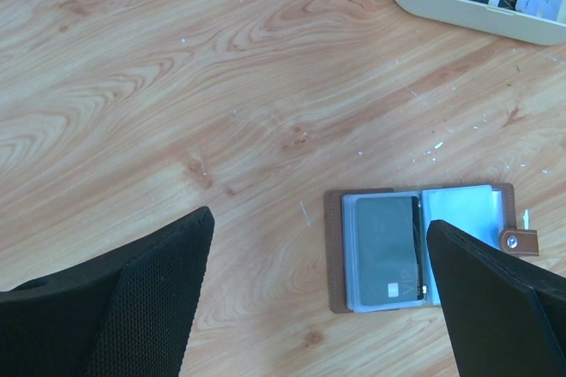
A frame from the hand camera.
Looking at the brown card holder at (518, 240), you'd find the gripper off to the left in this shot.
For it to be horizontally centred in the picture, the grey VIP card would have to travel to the left.
